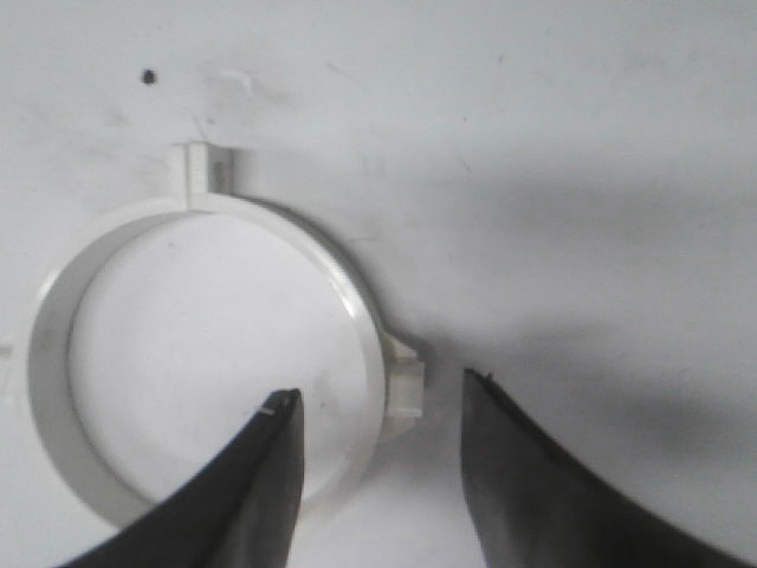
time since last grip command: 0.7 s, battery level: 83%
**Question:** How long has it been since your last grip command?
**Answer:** It has been 0.7 s since my last grip command.

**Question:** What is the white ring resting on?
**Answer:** The white ring is resting on a pale grey surface.

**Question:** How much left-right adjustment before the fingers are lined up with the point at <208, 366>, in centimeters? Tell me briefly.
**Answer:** Close to 6.1 centimetres to the left.

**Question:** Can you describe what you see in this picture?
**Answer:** A white ring with small tabs on its outer edge lies on a pale, slightly marked surface, with two dark gripper fingers reaching in from the bottom, one of them over the ring.

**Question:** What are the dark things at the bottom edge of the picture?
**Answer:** They are the two dark fingers of your gripper.

